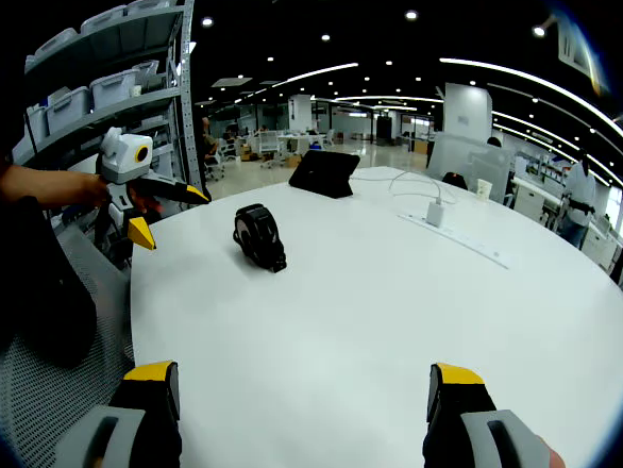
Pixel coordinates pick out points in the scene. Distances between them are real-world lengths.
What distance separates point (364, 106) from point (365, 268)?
609.5 cm

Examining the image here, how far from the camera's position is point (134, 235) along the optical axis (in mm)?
203

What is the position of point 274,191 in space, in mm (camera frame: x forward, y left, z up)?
(686, 113, 131)

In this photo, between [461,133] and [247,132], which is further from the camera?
[247,132]

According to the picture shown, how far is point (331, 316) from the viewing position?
0.808 feet

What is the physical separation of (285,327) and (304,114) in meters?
6.046

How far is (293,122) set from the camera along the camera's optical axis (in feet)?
17.555

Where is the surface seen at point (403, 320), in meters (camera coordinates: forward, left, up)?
(0.236, -0.110, -0.100)

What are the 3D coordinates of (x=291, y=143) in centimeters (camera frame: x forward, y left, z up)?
(485.8, 43.5, 209.1)

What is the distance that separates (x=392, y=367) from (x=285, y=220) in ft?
1.211

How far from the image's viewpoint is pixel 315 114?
5.371 m

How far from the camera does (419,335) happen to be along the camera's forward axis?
21.4 cm

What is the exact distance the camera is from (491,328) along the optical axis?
0.206 meters

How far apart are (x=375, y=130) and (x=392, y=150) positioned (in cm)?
83.5

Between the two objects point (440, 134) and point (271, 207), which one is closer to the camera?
point (271, 207)

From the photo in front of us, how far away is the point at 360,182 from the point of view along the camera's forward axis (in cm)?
79.9

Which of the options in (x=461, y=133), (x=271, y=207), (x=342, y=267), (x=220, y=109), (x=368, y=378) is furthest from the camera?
(x=220, y=109)

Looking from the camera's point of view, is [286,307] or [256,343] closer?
[256,343]

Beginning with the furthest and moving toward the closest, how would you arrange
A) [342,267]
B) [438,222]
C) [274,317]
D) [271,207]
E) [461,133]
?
[461,133]
[271,207]
[438,222]
[342,267]
[274,317]

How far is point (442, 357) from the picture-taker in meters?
0.183

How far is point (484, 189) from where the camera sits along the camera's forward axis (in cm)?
70.8

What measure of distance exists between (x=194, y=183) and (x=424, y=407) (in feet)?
3.829

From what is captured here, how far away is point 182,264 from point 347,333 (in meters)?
0.298
